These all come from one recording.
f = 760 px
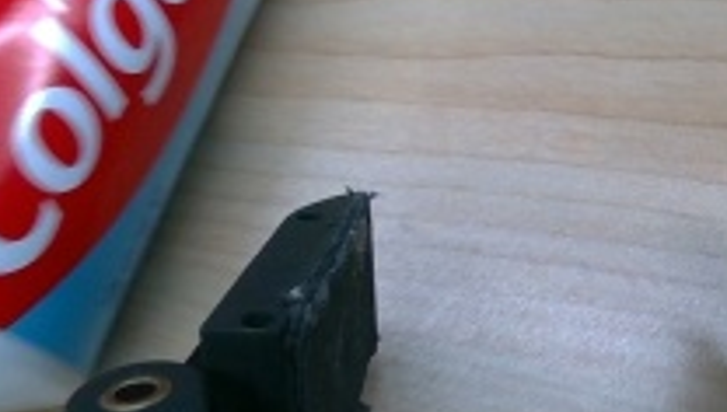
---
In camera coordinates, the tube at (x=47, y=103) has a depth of 9 cm.
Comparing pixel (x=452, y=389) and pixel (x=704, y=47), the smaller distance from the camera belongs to pixel (x=452, y=389).
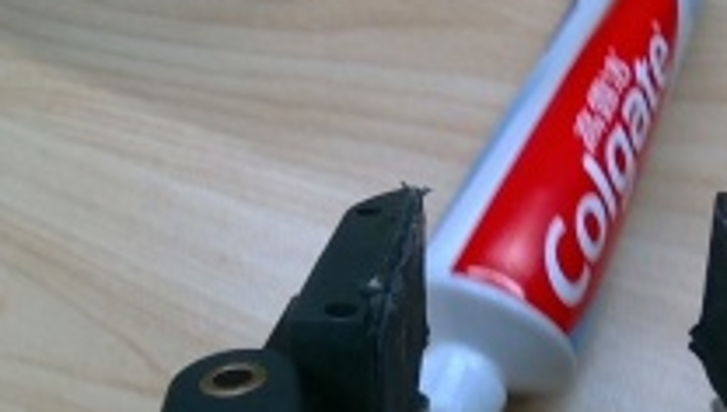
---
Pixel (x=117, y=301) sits 18 cm from the camera.
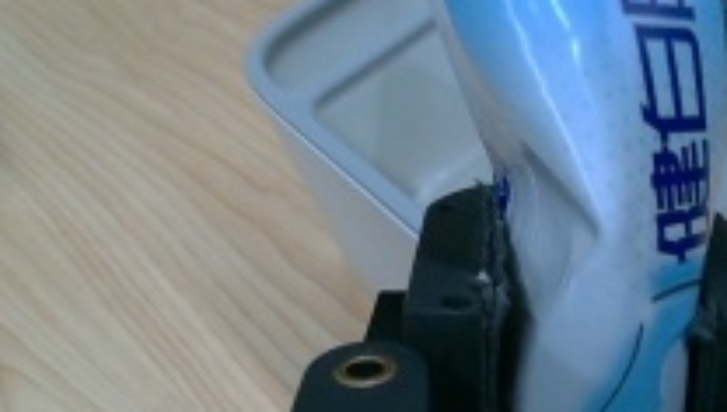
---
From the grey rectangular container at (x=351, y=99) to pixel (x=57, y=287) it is 19 cm.
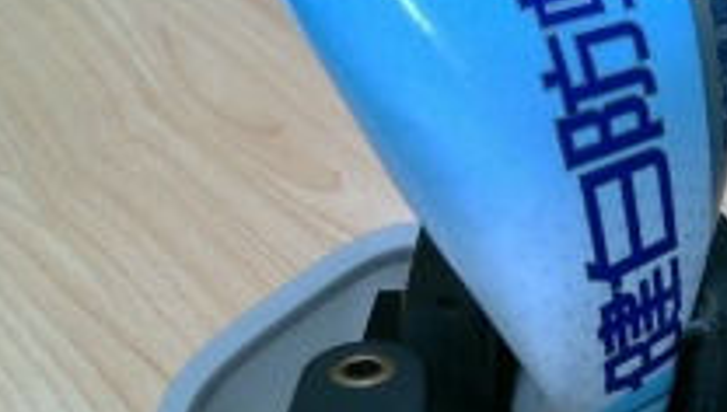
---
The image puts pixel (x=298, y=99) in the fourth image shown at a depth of 35 cm.
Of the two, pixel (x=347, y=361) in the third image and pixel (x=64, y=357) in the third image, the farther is pixel (x=64, y=357) in the third image.
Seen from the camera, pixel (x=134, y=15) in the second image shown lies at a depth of 25 cm.
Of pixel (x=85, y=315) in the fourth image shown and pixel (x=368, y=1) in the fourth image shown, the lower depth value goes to pixel (x=368, y=1) in the fourth image shown.
